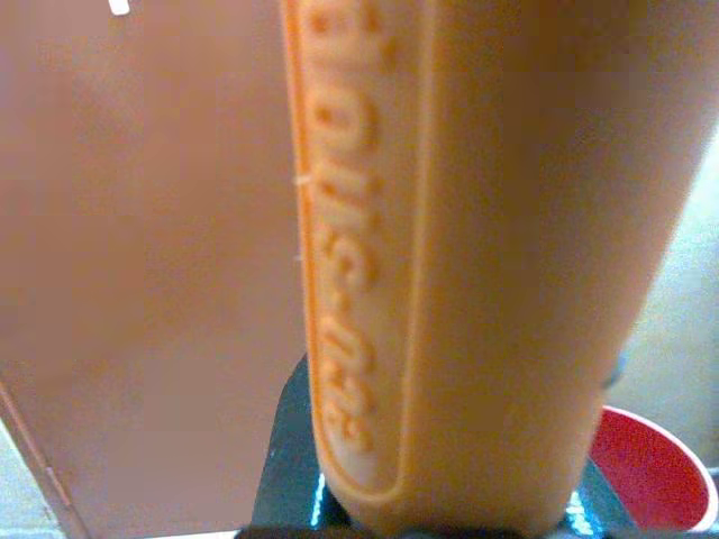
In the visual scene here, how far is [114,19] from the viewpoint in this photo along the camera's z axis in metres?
0.54

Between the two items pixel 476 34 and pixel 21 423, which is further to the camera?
pixel 21 423

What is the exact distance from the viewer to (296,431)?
7.2cm

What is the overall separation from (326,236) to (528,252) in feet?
0.08

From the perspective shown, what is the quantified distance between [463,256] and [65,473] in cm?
101.4

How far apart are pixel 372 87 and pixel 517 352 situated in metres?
0.03

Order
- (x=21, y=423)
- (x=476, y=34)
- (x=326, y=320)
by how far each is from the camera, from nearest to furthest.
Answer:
(x=476, y=34)
(x=326, y=320)
(x=21, y=423)

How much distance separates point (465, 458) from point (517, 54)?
0.05 meters

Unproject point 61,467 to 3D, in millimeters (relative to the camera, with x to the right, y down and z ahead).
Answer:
(-540, 354, 815)

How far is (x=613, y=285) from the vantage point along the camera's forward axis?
50 mm

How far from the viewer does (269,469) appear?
69 millimetres

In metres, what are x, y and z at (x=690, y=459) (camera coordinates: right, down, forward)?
(0.432, 0.251, 0.603)

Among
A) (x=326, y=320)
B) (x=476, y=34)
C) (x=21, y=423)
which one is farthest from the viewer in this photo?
(x=21, y=423)

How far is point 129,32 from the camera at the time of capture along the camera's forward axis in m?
0.55

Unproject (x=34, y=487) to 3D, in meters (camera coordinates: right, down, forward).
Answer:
(-0.585, 0.388, 0.812)

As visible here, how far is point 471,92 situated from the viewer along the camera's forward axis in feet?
0.14

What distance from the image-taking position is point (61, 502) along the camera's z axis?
83.6cm

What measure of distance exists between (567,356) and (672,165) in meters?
0.02

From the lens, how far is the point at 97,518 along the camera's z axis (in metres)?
0.87

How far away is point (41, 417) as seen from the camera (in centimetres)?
77.2

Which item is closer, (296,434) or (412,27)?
(412,27)

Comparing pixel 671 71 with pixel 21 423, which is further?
pixel 21 423

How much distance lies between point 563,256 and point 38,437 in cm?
98.6
